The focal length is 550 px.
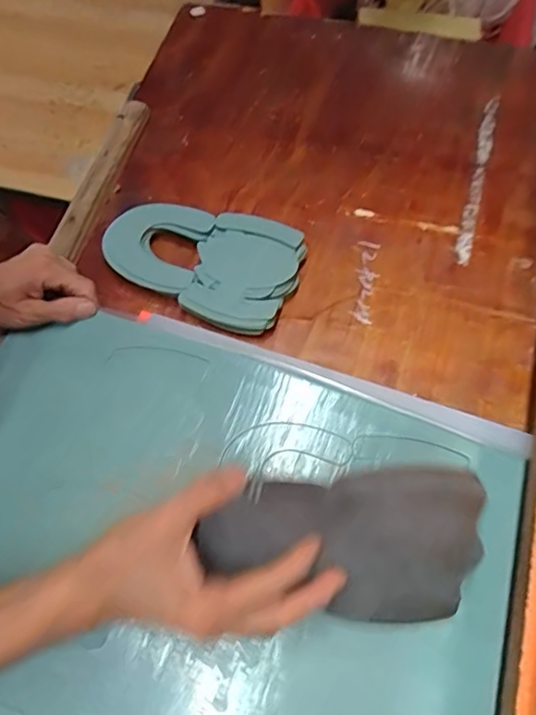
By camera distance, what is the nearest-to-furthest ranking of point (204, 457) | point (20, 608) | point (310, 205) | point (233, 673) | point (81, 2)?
point (20, 608), point (233, 673), point (204, 457), point (310, 205), point (81, 2)

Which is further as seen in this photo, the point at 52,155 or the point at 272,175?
the point at 52,155

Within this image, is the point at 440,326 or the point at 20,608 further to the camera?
the point at 440,326

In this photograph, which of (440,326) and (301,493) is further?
(440,326)

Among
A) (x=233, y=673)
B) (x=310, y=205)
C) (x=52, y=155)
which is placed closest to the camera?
(x=233, y=673)

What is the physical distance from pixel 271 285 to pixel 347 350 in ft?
0.328

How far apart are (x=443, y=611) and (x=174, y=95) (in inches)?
25.21

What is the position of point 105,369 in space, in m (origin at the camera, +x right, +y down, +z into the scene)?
(-0.152, 0.012, 0.511)

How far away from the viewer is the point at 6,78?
1029 mm

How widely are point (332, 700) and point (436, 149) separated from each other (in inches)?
22.48

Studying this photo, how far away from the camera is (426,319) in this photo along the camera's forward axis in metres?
0.554

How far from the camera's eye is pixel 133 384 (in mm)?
496

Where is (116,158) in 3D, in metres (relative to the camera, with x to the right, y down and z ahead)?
(-0.172, -0.227, 0.622)

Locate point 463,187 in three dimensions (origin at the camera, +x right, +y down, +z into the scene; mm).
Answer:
(218, -189, 610)

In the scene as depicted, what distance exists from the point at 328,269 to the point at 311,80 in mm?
289

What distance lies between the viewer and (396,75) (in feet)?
2.291

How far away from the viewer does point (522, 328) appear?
1.790 ft

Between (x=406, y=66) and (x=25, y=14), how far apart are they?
874 mm

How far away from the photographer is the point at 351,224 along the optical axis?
59.9cm

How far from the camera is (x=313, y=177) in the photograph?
62.4cm

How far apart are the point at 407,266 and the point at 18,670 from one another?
19.64 inches

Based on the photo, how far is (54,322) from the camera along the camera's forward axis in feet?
1.737

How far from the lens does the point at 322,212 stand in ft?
1.993
